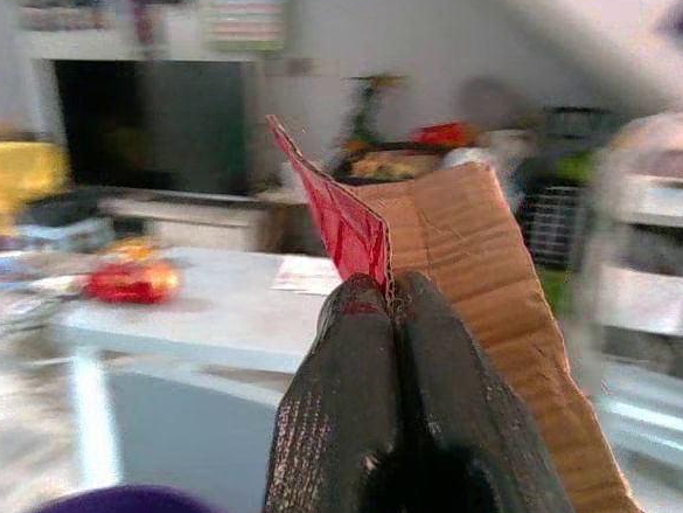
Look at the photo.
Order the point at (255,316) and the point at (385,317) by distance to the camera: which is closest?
The point at (385,317)

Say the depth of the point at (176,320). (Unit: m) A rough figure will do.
Approx. 0.97 m

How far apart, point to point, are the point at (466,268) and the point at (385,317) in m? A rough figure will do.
Approx. 0.07 m

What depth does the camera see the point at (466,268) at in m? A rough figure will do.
Approx. 0.14 m

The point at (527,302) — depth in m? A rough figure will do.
Approx. 0.13 m

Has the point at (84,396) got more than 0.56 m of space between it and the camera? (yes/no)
Yes

